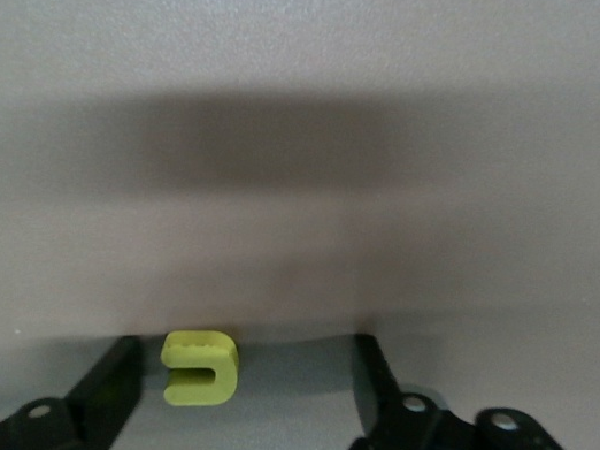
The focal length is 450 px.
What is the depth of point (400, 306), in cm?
14.5
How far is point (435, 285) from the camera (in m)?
0.143
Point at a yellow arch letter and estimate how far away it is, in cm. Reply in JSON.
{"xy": [200, 367], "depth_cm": 14.9}
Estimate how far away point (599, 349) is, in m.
0.151
